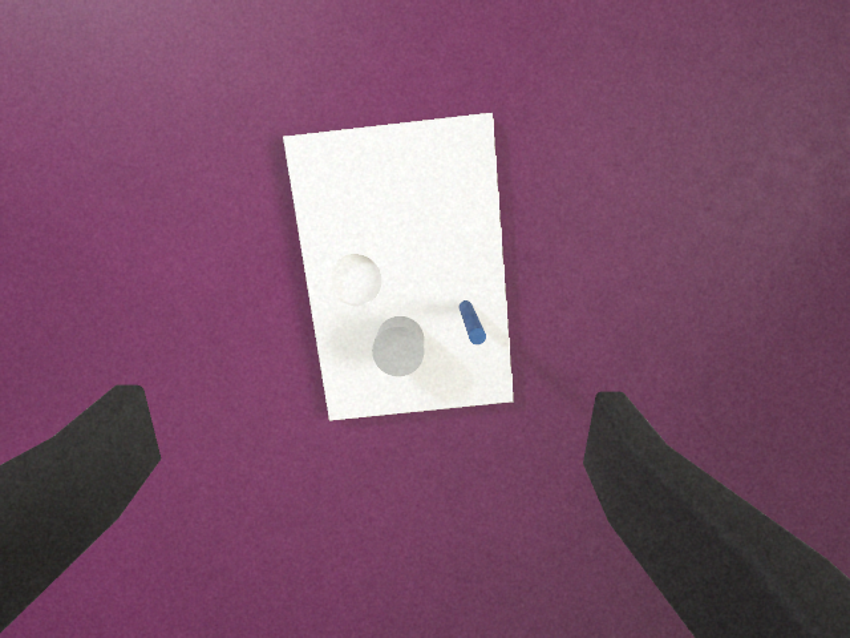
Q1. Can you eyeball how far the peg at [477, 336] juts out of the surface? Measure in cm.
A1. 5.8

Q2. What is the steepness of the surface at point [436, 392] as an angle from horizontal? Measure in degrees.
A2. 0

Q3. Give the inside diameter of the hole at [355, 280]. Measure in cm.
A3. 2.7

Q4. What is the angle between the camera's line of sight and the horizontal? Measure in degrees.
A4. 77

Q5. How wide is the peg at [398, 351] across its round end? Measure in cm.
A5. 2.5

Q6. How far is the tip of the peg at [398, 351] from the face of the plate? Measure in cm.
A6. 2.3

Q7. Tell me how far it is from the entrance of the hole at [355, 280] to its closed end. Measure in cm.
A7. 0.5

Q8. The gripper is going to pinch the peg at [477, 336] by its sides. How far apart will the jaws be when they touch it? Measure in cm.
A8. 0.7

